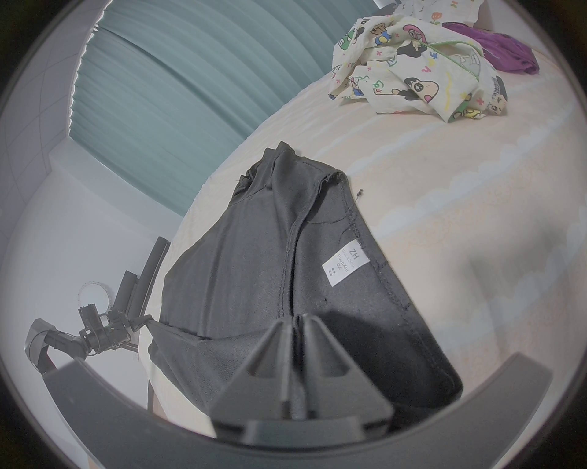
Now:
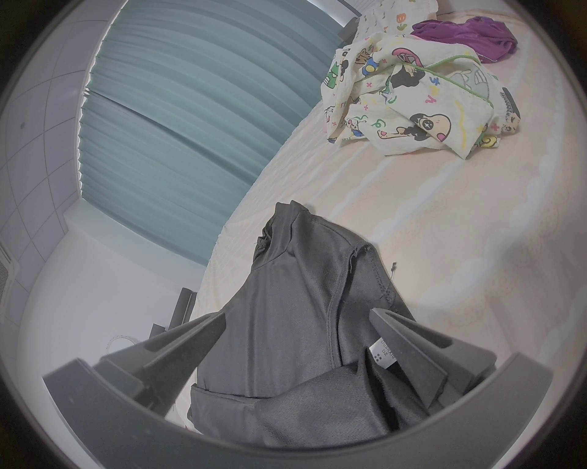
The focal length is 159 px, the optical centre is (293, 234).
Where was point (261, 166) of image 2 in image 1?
[259, 121]
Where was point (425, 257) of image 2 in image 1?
[392, 187]
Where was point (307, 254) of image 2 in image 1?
[283, 183]
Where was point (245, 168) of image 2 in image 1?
[243, 121]
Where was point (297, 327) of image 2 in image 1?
[259, 250]
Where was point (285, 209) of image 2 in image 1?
[273, 152]
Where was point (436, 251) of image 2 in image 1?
[403, 183]
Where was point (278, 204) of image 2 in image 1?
[267, 150]
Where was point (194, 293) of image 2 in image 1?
[169, 243]
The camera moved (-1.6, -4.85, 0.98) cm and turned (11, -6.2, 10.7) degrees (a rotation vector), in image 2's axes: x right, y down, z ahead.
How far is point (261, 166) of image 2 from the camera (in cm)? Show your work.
Match in image 1: (259, 121)
Lens distortion: too large to triangulate
Depth by eye ~ 142.7 cm
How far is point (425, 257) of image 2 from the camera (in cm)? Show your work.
Match in image 1: (392, 187)
Lens distortion: too large to triangulate
Depth by eye ~ 9.8 cm
